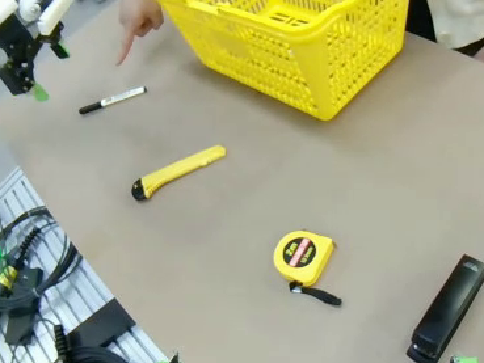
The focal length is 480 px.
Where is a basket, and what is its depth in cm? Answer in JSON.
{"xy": [289, 3], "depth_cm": 79.1}
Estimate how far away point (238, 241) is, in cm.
58.0
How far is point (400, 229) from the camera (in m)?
0.544
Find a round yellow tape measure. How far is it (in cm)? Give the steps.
Position in the image: (303, 252)
Opposite edges: (301, 231), (309, 294)
Span in the image = sqrt((309 - 301)^2 + (294 - 231)^2) = 64 px
Actual span: about 7.2 cm
Distance = focal length * actual span / span in the image = 480 * 7.2 / 64 = 54.0 cm
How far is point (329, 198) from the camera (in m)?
0.584
